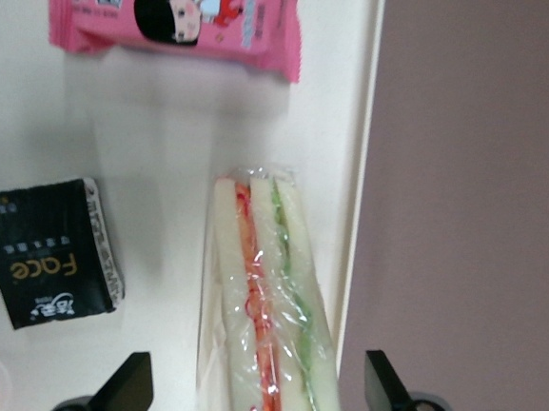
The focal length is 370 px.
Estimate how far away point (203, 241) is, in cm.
21.9
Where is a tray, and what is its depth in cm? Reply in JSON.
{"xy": [176, 143], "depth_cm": 20.8}
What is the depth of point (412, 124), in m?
0.224
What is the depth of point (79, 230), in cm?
18.4
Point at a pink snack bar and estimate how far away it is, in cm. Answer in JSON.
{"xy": [180, 28], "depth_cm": 16.6}
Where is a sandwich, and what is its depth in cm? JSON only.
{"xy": [265, 333], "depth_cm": 16.0}
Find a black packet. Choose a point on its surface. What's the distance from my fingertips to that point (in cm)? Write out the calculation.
Where the fingertips would meet: pixel (261, 354), depth ≈ 15.5 cm
Black packet: pixel (52, 251), depth ≈ 18.3 cm
Forward = object depth - fingertip depth = 18.3 - 15.5 = 2.8 cm
Right of the fingertips ≈ -10.7 cm
Down from the fingertips ≈ -4.2 cm
Total distance = √(forward² + right² + down²) = √(2.8² + (-10.7)² + (-4.2)²) = 11.8 cm
